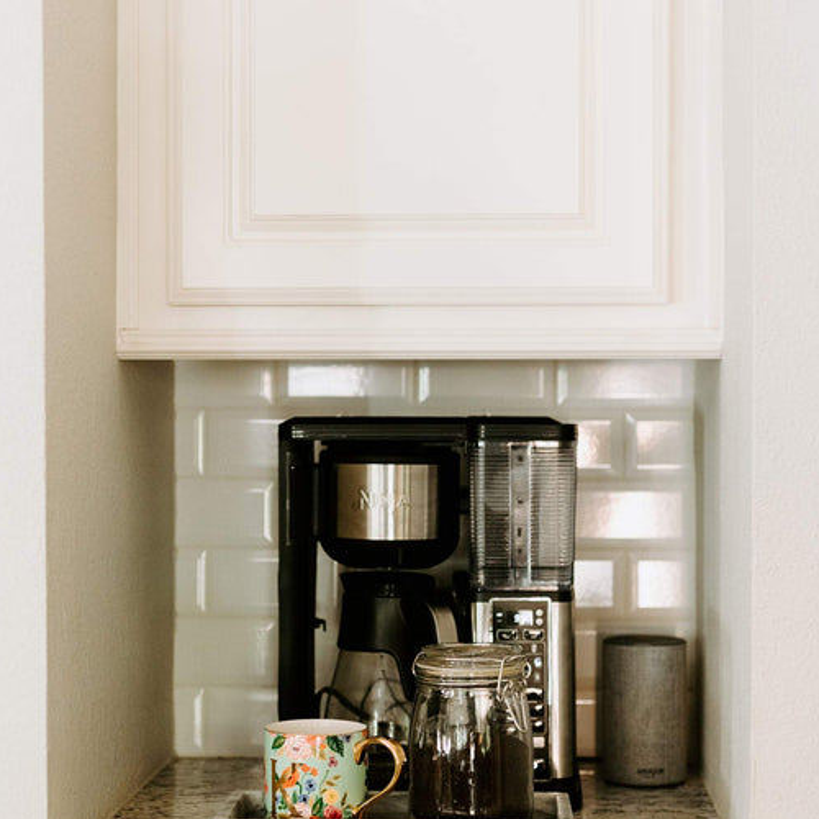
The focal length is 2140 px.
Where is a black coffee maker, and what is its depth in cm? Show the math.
Pixel: (429, 562)
Edge pixels: (338, 418), (577, 801)
Size in pixels = √((577 − 338)² + (801 − 418)²) = 451 px
Physical size ≈ 45.1 cm
Depth = focal length × physical size ÷ size in pixels = 2140 × 45.1 ÷ 451 = 214.0 cm
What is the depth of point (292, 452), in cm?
215.6
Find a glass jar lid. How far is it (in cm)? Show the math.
Pixel: (470, 665)
Edge pixels: (413, 665), (528, 664)
Size in pixels = √((528 − 413)² + (665 − 664)²) = 115 px
Physical size ≈ 10.4 cm
Depth = focal length × physical size ÷ size in pixels = 2140 × 10.4 ÷ 115 = 193.5 cm
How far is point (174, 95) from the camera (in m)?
2.082
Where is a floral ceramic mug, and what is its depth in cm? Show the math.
Pixel: (321, 769)
Edge pixels: (264, 770), (402, 769)
Size in pixels = √((402 − 264)² + (770 − 769)²) = 138 px
Physical size ≈ 12.4 cm
Depth = focal length × physical size ÷ size in pixels = 2140 × 12.4 ÷ 138 = 192.3 cm
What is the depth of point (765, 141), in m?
1.814
